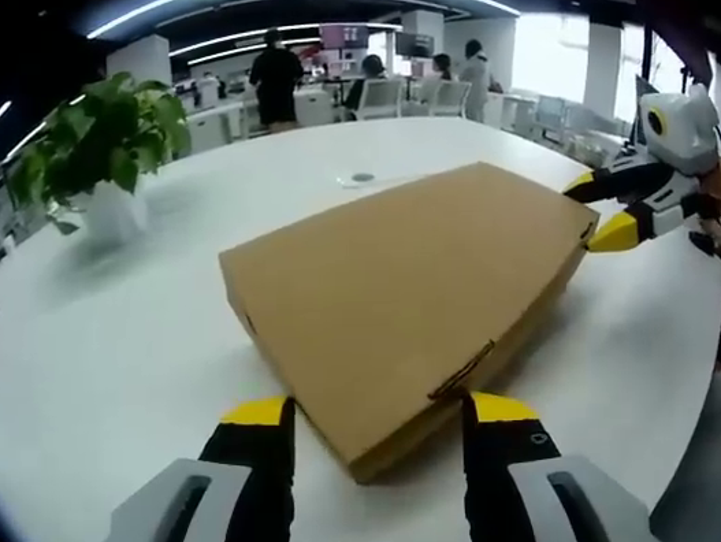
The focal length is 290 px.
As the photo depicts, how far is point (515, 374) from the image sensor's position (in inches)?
7.66

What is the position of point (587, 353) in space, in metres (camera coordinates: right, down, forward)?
(0.204, 0.076, 0.195)

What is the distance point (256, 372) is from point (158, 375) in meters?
0.104

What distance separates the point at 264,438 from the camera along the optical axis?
0.258 feet

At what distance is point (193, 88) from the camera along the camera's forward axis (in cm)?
419.9

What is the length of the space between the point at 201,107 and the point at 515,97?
5.342 m

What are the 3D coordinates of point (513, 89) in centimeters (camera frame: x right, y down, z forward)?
(279.4, -340.7, 405.6)

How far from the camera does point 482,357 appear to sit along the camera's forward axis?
10.7cm

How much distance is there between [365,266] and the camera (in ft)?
0.500

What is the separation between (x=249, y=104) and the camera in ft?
7.799

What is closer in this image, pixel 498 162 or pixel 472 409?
pixel 472 409

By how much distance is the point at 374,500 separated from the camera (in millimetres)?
135

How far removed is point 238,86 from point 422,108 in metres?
4.288

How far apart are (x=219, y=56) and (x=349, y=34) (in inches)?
151.39

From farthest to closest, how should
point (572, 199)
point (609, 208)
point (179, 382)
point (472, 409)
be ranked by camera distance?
1. point (609, 208)
2. point (572, 199)
3. point (179, 382)
4. point (472, 409)

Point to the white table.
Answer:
[96, 341]

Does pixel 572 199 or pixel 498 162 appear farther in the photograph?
pixel 498 162

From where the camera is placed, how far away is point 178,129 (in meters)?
0.405

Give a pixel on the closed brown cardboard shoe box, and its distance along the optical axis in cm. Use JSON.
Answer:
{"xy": [404, 293], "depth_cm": 13.6}
